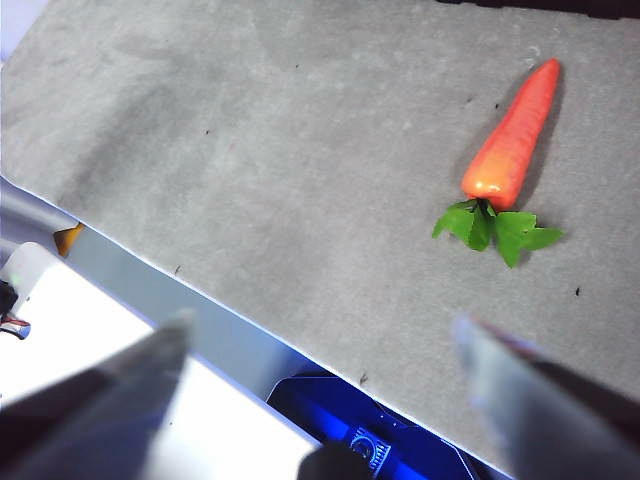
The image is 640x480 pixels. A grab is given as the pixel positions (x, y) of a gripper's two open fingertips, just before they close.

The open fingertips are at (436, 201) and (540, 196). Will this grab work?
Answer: Yes

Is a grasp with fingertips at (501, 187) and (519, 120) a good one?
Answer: No

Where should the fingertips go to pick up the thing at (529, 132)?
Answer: [[475, 140], [548, 166]]

